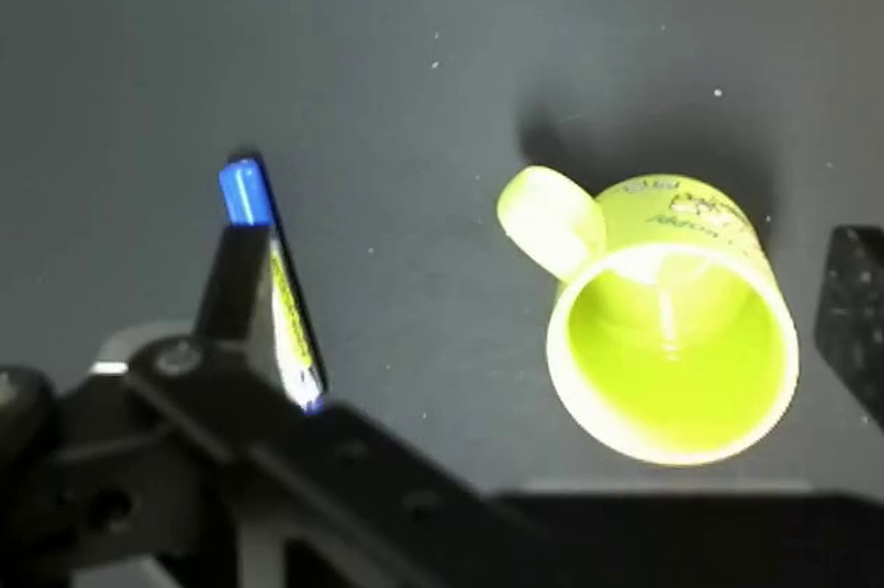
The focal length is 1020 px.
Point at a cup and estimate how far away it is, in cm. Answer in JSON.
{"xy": [669, 350], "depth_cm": 44.8}
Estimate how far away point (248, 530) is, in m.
0.096
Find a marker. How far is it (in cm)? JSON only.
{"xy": [241, 176], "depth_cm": 47.9}
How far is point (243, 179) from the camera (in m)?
0.479
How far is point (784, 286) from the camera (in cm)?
44.7
